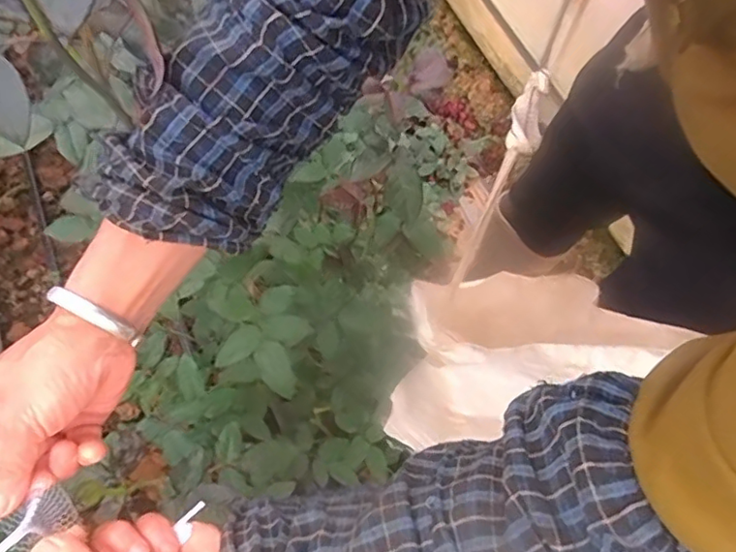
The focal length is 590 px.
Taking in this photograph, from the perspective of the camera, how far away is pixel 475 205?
1307mm

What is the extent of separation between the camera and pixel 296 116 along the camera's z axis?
31.8 centimetres

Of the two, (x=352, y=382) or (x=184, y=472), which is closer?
(x=184, y=472)

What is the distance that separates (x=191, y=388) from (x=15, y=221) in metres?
0.674

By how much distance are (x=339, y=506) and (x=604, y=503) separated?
151 millimetres

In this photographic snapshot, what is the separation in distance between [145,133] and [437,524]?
239 mm

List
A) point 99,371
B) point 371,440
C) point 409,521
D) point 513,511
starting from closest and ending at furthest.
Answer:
point 513,511, point 409,521, point 99,371, point 371,440

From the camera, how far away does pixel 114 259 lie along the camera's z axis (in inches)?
12.17

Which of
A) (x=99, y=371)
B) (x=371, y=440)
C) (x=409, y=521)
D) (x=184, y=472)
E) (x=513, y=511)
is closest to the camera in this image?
(x=513, y=511)

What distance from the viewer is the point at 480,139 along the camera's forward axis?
135.6 centimetres

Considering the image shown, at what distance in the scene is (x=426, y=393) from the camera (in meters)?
0.552

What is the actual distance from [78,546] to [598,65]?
2.056ft

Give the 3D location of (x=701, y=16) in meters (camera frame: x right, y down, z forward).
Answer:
(0.105, -0.081, 0.189)

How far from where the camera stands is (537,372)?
46.7 cm

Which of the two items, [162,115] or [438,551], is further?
[162,115]

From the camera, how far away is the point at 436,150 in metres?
1.335

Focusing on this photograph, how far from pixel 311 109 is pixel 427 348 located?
240mm

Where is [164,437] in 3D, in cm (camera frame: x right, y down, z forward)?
(-19.5, 15.5, 55.4)

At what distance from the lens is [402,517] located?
289mm

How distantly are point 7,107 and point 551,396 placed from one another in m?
0.301

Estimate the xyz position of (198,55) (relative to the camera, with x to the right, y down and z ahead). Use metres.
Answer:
(-0.082, -0.106, 0.289)

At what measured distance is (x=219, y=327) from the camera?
746 millimetres
